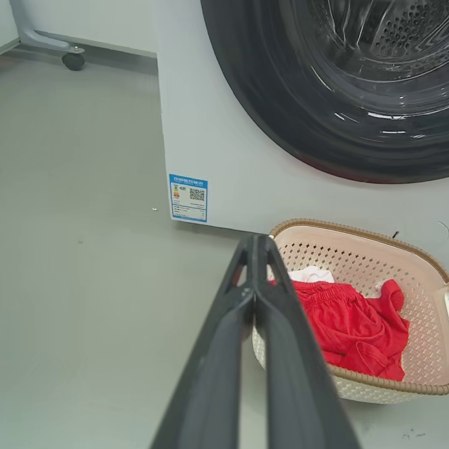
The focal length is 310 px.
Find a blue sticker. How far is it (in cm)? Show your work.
Location: (189, 188)
Edges: (170, 197), (206, 198)
Size in pixels = √((206 - 170)² + (198 - 197)²) = 36 px
Real size ≈ 6.9 cm
Depth = focal length · real size / size in pixels = 310 · 6.9 / 36 = 59.4 cm
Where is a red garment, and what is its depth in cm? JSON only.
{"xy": [360, 326], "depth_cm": 46.9}
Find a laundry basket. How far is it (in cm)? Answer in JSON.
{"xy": [365, 258], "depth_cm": 52.9}
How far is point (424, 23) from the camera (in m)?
0.380
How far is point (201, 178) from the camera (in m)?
0.538
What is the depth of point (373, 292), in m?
0.554
